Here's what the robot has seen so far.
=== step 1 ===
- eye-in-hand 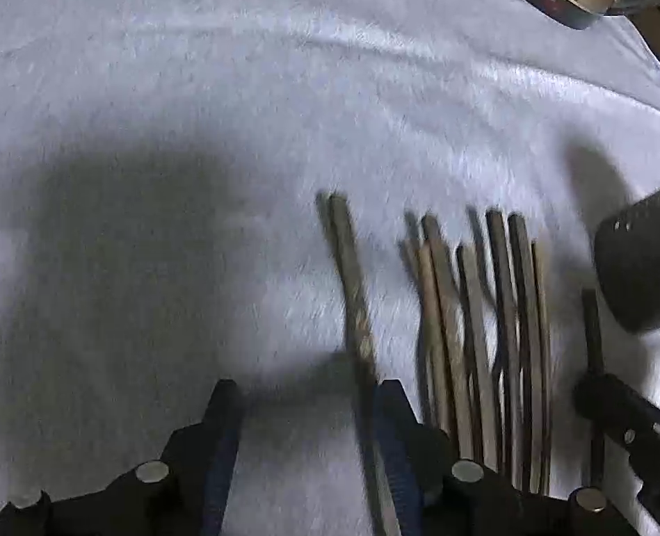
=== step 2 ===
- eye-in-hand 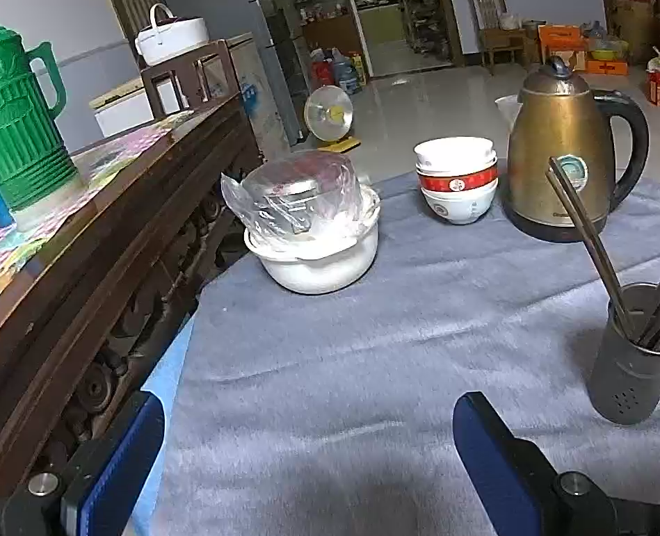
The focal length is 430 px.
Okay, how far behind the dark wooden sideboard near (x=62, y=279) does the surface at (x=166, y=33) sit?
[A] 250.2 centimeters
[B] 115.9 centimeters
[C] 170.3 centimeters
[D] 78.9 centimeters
[B]
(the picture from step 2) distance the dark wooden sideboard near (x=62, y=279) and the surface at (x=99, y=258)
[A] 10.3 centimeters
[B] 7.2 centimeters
[B]
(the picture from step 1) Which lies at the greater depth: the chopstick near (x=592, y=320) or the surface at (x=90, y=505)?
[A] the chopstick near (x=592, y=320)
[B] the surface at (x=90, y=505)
[A]
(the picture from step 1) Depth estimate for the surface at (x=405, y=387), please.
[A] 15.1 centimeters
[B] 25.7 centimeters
[A]
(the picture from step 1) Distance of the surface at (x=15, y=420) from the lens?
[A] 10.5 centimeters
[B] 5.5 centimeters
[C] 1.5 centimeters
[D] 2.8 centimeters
[A]
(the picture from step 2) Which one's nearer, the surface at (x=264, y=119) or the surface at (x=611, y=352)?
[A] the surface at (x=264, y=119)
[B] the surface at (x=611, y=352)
[B]
